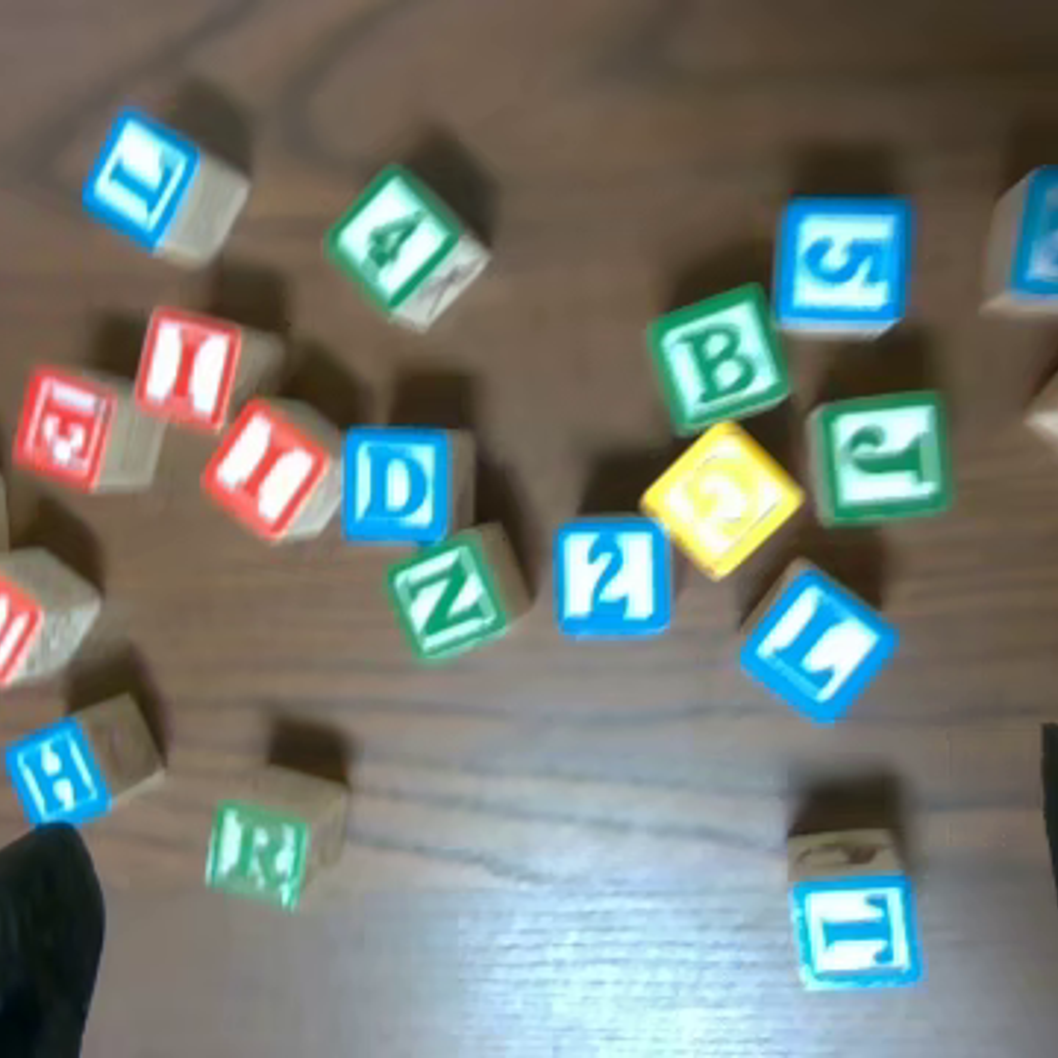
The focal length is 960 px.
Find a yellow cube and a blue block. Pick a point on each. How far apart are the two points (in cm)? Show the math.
Yellow cube: pixel (724, 495), depth: about 24.7 cm
Blue block: pixel (606, 548), depth: about 25.5 cm
Offset in the image plane: about 3.3 cm
Depth offset = 25.5 - 24.7 = 0.8 cm
Distance = sqrt(offset in the image plane^2 + depth offset^2) = sqrt(3.3^2 + 0.8^2) = 3.4 cm
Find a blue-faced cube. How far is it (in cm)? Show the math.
Location: (841, 248)
Opposite edges: (843, 198), (843, 333)
Size in pixels = 333 - 198 = 135 px
True size: about 3.3 cm
Distance = focal length * true size / size in pixels = 960 * 3.3 / 135 = 23.5 cm
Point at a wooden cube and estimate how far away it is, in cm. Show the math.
Location: (274, 847)
Opposite edges: (261, 898), (294, 770)
Size in pixels = sqrt((294 - 261)^2 + (898 - 770)^2) = 132 px
True size: about 3.9 cm
Distance = focal length * true size / size in pixels = 960 * 3.9 / 132 = 28.4 cm
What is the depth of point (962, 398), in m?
0.262
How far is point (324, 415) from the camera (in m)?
0.300
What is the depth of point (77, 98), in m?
0.309
